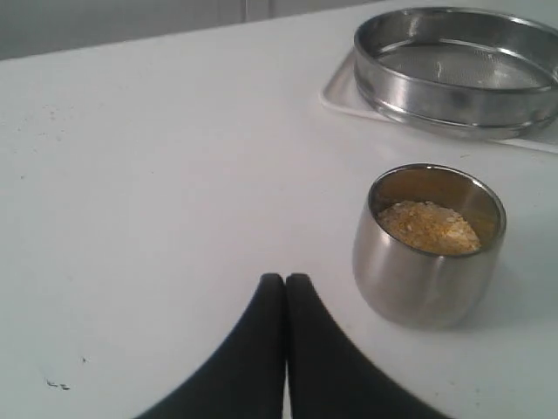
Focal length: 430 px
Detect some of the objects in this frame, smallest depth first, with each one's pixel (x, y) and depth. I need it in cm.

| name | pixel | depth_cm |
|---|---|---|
| stainless steel cup | [408, 286] | 21.4 |
| brown crumbly powder | [425, 226] | 24.3 |
| white tray | [341, 94] | 45.2 |

